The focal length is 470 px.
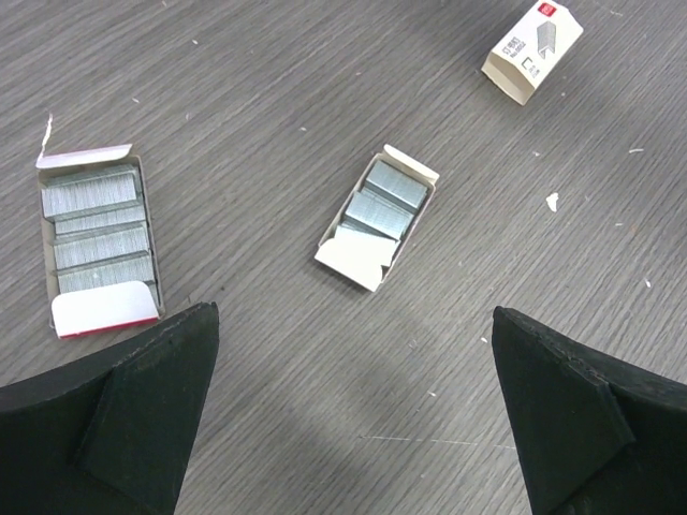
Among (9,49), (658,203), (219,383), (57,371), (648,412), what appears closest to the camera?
(648,412)

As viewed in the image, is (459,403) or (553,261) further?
(553,261)

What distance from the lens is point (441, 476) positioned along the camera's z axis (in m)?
0.19

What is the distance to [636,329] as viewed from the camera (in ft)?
0.71

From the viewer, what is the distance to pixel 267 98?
0.23m

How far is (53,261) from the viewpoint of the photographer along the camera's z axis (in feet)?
0.60

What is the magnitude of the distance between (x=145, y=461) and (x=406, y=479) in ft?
0.39

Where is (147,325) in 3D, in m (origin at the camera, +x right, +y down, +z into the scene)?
(-0.079, 0.027, 0.189)

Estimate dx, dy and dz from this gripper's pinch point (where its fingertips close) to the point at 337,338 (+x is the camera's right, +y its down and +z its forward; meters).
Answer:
(-0.006, 0.016, 0.049)

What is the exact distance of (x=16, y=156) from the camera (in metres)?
0.20

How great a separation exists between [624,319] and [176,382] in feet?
0.67

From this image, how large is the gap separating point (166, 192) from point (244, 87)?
6.5 centimetres

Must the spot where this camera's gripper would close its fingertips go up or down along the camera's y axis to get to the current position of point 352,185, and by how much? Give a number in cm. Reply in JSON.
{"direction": "up", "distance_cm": 5.3}

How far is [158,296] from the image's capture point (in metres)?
0.19

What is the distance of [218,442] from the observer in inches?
7.11

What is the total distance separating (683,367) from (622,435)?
18.6 cm

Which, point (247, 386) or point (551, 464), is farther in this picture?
point (247, 386)

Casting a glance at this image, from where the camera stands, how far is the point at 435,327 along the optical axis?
8.08 inches

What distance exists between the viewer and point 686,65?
272 millimetres

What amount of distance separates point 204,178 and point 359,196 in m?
0.07

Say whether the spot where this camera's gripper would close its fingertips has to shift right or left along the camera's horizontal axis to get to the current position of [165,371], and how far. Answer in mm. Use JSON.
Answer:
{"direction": "left", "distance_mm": 45}

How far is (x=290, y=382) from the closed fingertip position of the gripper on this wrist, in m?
0.06

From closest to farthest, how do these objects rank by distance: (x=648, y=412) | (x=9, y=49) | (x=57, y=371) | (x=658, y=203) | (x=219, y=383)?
(x=648, y=412)
(x=57, y=371)
(x=219, y=383)
(x=9, y=49)
(x=658, y=203)

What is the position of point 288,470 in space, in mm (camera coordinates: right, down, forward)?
(-21, 83, 181)

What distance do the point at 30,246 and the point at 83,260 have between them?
0.03 meters

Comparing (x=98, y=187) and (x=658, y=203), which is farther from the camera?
(x=658, y=203)

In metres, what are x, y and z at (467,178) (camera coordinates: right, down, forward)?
(0.062, -0.039, 0.229)
